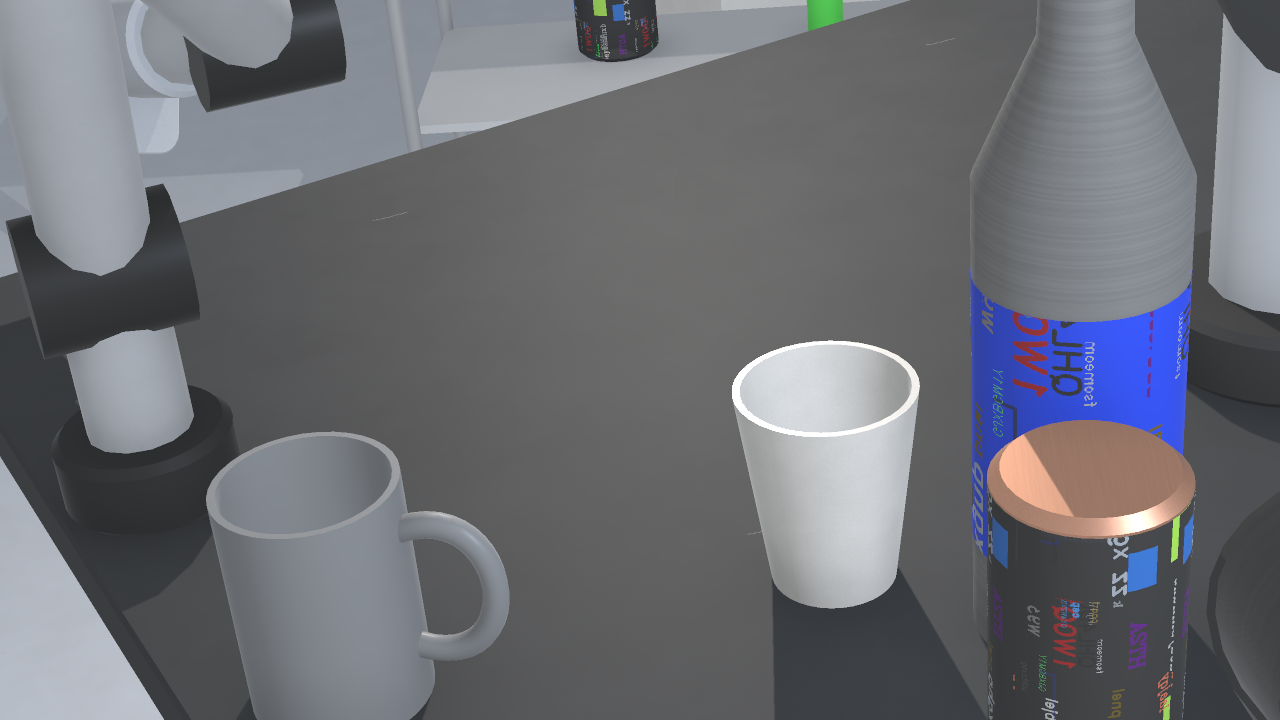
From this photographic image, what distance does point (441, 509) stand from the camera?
899mm

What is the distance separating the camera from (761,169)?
3.857ft

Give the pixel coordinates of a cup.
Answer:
(829,476)

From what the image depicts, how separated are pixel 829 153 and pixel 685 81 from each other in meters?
0.150

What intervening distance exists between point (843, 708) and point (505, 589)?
13.2 cm

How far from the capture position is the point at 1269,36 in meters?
0.831

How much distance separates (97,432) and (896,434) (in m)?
0.353

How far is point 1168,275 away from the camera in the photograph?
2.267 ft

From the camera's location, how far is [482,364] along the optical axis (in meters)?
1.007

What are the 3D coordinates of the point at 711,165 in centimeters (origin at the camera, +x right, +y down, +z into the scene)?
(4.1, -11.2, 118.6)

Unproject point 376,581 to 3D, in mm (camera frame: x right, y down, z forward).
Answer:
(-95, 80, 741)

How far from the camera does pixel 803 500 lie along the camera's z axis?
783 mm

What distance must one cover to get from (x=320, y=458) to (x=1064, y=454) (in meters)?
0.282

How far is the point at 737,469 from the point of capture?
2.974ft

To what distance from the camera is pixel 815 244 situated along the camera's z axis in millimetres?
1088

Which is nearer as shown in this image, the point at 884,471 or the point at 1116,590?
the point at 1116,590

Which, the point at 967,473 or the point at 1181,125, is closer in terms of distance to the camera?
the point at 967,473

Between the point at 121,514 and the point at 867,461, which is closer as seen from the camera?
the point at 867,461
